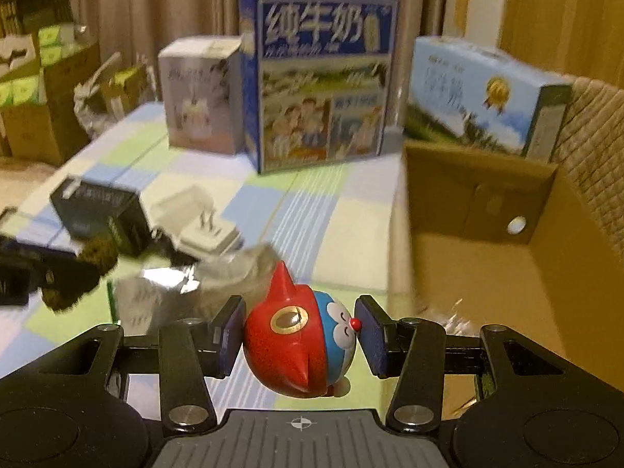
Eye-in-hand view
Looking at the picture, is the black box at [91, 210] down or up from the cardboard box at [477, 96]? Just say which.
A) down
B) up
A
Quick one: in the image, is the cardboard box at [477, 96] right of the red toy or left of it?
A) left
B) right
B
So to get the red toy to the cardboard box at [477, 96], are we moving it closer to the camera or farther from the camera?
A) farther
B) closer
A
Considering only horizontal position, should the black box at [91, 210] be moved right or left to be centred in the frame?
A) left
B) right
B
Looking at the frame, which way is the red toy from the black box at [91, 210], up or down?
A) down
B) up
A
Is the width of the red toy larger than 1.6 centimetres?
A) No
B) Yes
B
